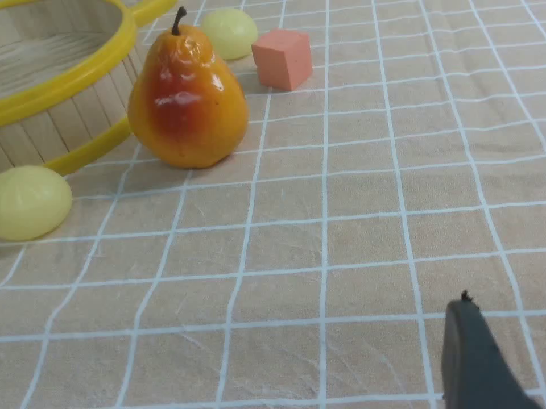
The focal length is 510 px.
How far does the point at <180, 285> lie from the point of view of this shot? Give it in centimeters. 30.1 centimetres.
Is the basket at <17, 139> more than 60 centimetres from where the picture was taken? No.
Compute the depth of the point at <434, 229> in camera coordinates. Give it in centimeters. 29.6 centimetres.
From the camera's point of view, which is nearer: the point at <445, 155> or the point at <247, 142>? The point at <445, 155>.
